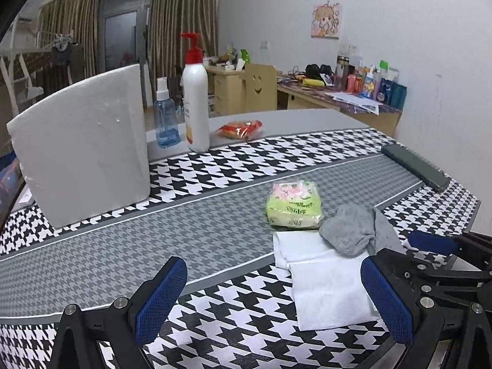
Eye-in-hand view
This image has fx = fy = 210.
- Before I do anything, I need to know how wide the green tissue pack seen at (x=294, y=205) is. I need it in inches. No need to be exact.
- I'd put it at 2 inches.
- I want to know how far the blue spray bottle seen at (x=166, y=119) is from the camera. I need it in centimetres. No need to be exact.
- Somewhere near 32 centimetres.
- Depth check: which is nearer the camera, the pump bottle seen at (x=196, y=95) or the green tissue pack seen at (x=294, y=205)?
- The green tissue pack is in front.
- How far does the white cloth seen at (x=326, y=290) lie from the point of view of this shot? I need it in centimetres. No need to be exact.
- Its depth is about 16 centimetres.
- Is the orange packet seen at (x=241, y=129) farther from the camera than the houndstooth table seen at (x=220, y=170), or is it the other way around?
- That's the orange packet.
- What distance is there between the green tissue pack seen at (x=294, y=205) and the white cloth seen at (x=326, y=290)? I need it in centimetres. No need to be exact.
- Straight line: 10 centimetres.
